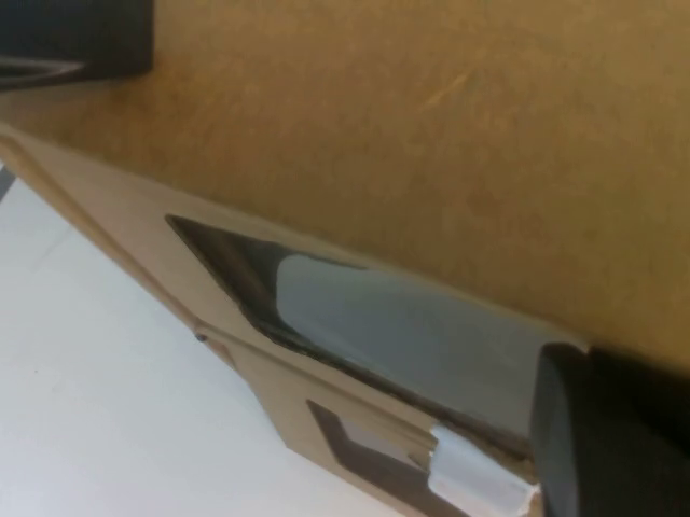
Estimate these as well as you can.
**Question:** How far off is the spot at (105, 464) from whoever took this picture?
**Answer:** 46.6 centimeters.

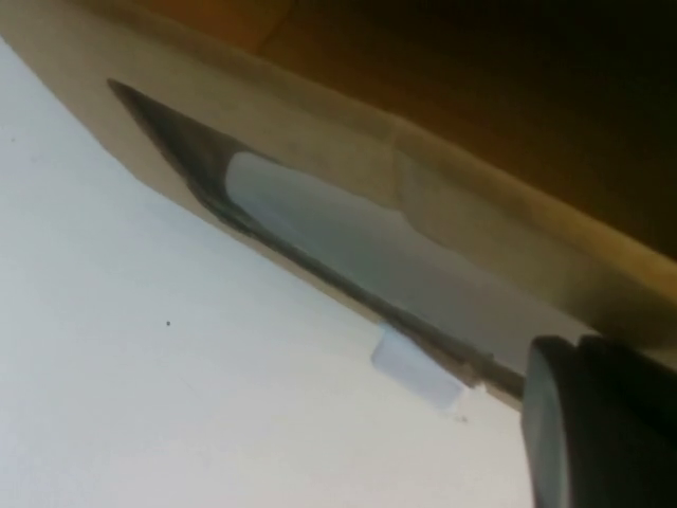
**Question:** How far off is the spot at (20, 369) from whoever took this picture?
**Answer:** 44.3 centimeters.

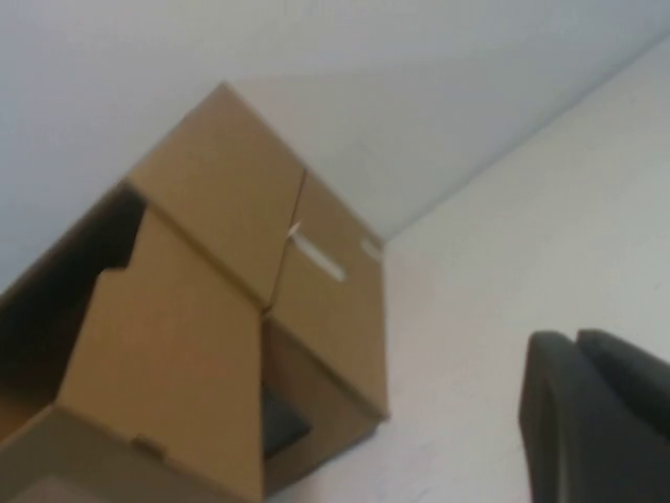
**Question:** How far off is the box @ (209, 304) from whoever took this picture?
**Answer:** 47.6 centimeters.

